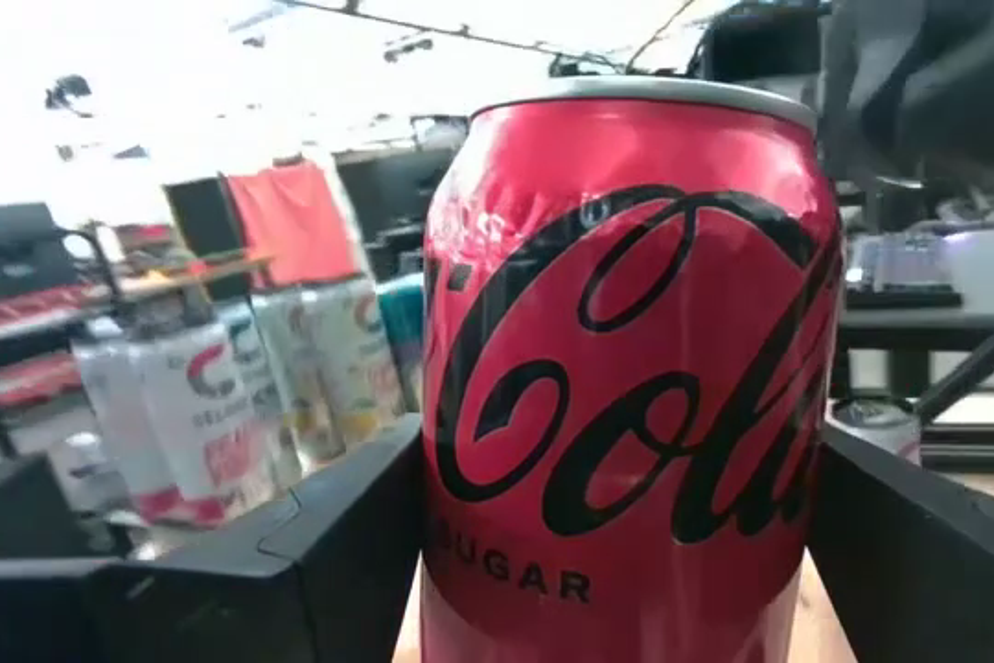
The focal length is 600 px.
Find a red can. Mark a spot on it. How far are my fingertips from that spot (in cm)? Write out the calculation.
Where the fingertips would meet: pixel (612, 441), depth ≈ 11.0 cm
Red can: pixel (635, 249), depth ≈ 7.1 cm
Forward = object depth − fingertip depth = 7.1 − 11.0 = -3.9 cm
Right of the fingertips ≈ -0.1 cm
Down from the fingertips ≈ -2.9 cm
Distance = √(forward² + right² + down²) = √((-3.9)² + (-0.1)² + (-2.9)²) = 4.9 cm
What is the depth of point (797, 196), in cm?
7.4
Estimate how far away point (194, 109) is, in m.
4.234
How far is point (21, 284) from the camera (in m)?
2.614
